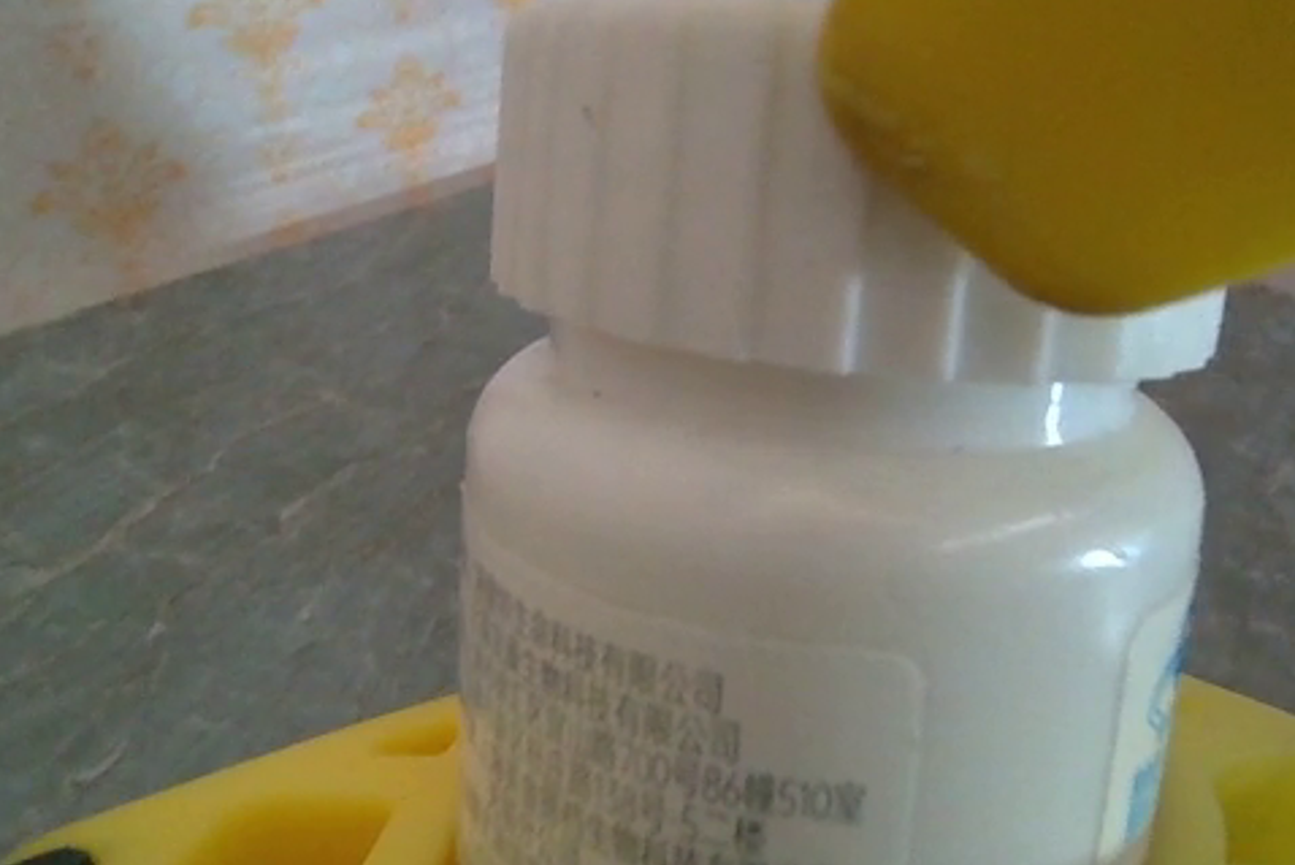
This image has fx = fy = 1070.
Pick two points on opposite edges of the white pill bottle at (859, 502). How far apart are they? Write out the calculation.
Real span ≈ 4.1 cm
Edges: (466, 467), (1200, 533)
Span in pixels = √((1200 − 466)² + (533 − 467)²) = 737 px
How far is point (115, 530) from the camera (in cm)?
32.1
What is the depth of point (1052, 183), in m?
0.044
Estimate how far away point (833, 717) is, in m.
0.049
